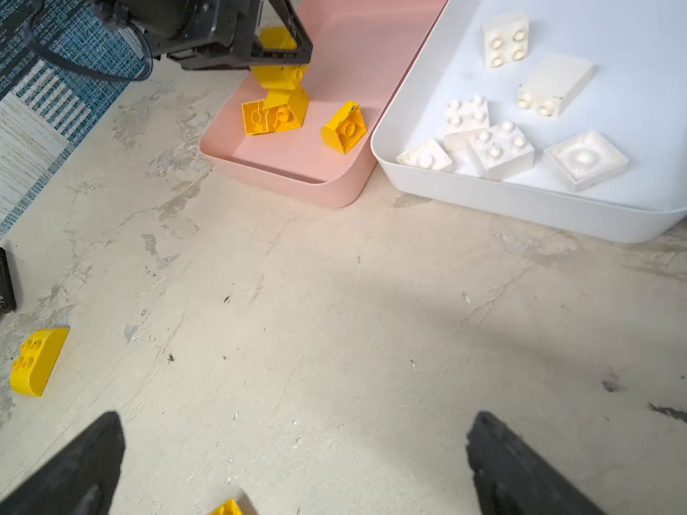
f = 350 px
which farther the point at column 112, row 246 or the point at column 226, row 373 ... the point at column 112, row 246
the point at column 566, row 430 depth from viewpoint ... 8 in
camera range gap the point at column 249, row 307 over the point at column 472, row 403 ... 3 in
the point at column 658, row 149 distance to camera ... 10 in
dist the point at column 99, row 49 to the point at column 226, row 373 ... 26 in
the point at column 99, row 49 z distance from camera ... 23 in
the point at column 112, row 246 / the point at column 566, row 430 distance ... 17 in
